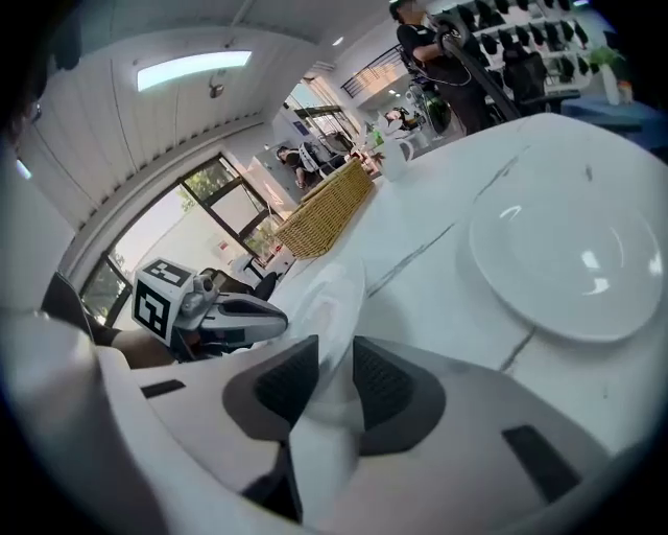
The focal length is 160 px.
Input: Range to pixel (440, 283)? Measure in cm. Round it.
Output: 11 cm
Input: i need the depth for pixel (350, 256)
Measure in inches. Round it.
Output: 9 in
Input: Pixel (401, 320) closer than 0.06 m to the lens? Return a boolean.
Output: false
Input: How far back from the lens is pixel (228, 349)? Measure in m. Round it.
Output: 0.17 m
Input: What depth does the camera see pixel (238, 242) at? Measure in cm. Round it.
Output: 242 cm
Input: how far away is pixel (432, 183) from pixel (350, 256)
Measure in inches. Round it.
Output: 8 in
